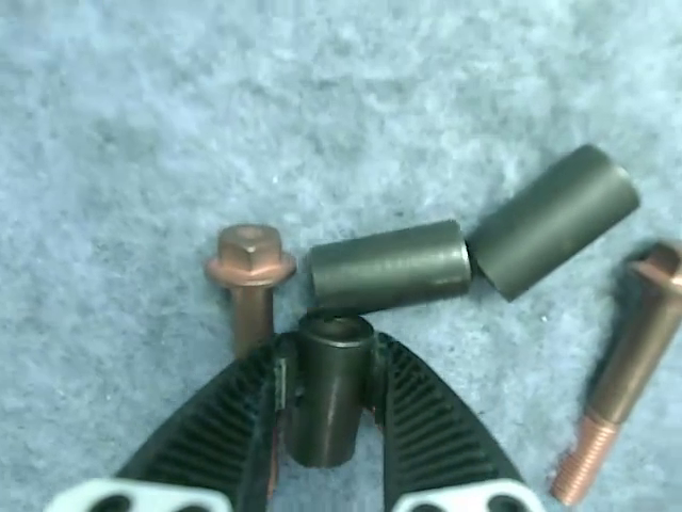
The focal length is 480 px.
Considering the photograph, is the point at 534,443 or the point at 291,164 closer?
the point at 291,164

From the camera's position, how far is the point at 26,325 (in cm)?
12.5

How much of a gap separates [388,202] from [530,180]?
3.3 cm

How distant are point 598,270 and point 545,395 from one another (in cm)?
3.6

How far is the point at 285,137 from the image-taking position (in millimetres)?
108

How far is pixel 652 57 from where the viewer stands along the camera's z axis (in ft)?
0.333

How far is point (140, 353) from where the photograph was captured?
0.126 meters

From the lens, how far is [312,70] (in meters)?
0.104

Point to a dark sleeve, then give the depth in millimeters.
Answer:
(328, 396), 110 millimeters

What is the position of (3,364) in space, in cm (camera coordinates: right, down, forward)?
(-9.3, 2.9, 12.8)

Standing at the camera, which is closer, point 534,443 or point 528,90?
point 528,90

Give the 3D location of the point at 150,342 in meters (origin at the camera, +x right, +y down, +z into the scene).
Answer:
(-0.053, 0.022, 0.125)

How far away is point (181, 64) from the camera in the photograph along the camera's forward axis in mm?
104

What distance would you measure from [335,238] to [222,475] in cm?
5.7

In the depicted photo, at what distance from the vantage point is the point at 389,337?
0.118m

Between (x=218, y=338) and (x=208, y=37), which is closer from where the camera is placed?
(x=208, y=37)

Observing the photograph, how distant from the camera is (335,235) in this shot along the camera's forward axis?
11.6 centimetres

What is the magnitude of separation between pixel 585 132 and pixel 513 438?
0.081 meters
